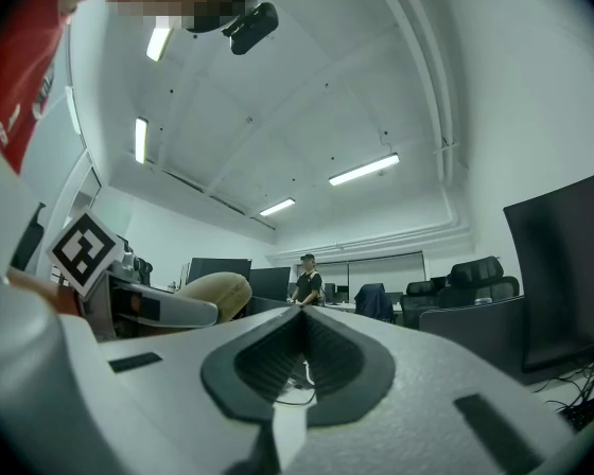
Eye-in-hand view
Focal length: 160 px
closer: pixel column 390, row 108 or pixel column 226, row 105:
pixel column 390, row 108
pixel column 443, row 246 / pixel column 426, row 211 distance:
0.73 metres
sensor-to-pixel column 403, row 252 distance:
2.88 metres
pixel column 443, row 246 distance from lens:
2.31 metres
